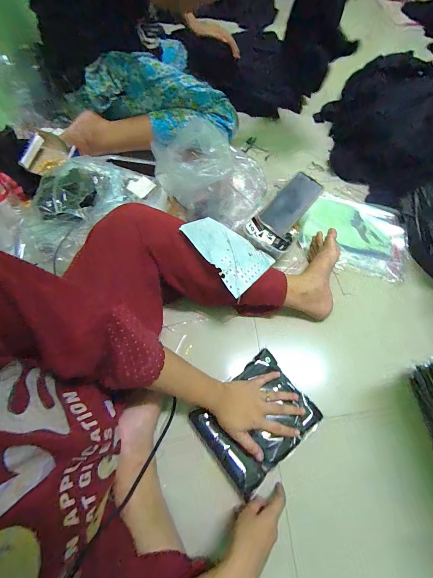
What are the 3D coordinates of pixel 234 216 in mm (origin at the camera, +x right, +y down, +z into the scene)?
(45, -178, 660)

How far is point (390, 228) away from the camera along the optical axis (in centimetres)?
70.9

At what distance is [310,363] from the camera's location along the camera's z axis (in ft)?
2.342

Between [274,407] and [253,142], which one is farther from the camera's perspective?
[253,142]

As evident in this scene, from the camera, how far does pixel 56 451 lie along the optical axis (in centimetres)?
27.9

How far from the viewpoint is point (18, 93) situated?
71.8 centimetres

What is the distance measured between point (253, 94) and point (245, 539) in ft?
3.878

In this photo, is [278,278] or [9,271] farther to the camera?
[278,278]

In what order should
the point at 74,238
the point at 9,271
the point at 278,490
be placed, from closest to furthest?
the point at 9,271
the point at 278,490
the point at 74,238

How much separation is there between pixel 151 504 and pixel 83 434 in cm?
23.9

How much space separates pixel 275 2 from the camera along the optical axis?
1.268m

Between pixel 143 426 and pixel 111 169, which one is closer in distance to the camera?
pixel 143 426

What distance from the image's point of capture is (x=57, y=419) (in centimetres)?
28.8

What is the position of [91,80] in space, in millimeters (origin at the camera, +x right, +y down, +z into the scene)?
(-302, -514, 666)

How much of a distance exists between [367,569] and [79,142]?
107.6cm

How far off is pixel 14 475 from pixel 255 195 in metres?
0.642

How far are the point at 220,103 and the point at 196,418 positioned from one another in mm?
770

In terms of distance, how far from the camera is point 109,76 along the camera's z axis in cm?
67.1

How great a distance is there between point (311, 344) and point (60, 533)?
1.930 feet

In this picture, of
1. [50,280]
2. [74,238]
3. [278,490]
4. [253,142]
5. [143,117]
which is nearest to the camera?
[50,280]

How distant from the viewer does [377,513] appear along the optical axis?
0.552m

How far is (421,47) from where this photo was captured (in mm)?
1187

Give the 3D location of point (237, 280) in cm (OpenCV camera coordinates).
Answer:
(4.1, -2.1, 51.6)
